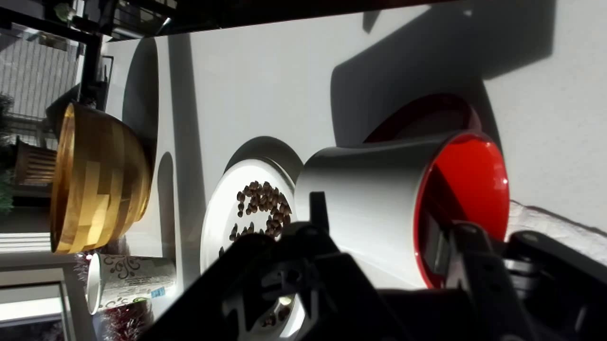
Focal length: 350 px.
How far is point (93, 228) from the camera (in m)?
0.636
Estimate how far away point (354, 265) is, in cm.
9.8
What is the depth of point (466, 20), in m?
0.238
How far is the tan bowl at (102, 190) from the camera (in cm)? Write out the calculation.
Real span ≈ 26.3 cm
Opposite edges: (91, 249), (112, 116)
Span in pixels = sqrt((112 - 91)^2 + (249 - 116)^2) = 135 px
Distance from the camera = focal length * real span / span in pixels = 350 * 26.3 / 135 = 68.2 cm
